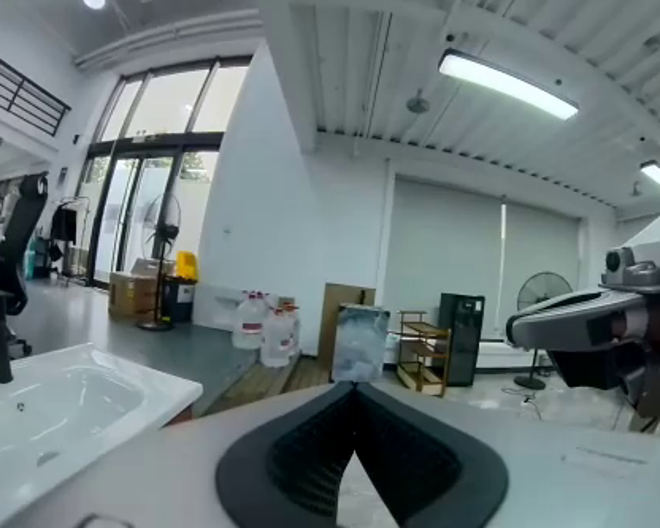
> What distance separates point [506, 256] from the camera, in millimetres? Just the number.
2863
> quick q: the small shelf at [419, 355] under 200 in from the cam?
yes
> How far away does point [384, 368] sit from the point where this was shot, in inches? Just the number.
102.4
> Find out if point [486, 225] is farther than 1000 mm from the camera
yes
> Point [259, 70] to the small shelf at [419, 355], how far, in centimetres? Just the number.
444.3
